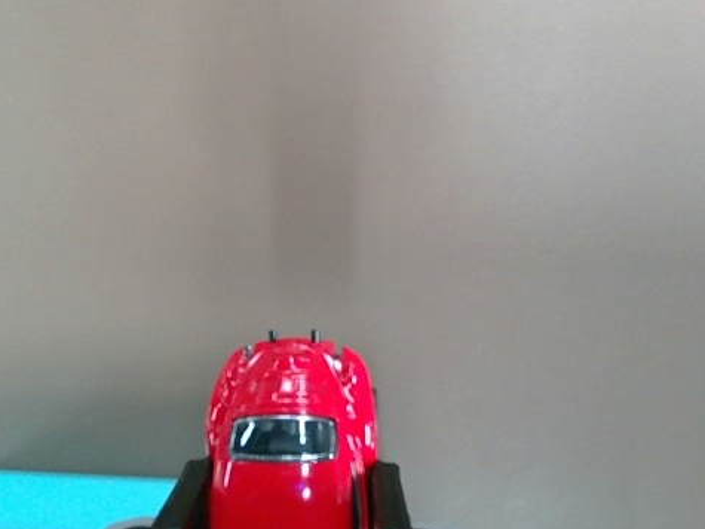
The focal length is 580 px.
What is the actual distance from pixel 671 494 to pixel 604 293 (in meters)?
0.111

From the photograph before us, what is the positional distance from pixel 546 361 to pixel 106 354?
0.252 metres

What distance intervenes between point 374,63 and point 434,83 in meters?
0.033

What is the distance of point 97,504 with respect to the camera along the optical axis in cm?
31.4

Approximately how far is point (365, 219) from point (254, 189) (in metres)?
0.064

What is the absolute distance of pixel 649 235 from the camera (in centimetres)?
29.0

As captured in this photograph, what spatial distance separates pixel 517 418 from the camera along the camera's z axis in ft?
1.005

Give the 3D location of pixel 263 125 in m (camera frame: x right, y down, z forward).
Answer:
(-0.049, -0.075, 0.314)

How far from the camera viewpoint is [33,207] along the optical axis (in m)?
0.338

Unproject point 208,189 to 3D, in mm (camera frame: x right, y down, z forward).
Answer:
(-81, -42, 321)

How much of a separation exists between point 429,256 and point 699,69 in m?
0.155

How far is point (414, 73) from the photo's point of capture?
0.301m

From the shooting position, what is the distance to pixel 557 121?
29.2cm

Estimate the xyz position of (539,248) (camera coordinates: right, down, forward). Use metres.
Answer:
(0.096, -0.008, 0.298)

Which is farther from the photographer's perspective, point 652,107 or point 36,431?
point 36,431

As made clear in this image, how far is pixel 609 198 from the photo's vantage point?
0.291m

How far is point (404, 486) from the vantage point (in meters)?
0.321

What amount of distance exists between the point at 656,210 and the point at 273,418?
235 millimetres

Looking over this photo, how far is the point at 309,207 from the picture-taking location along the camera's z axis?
0.313 meters
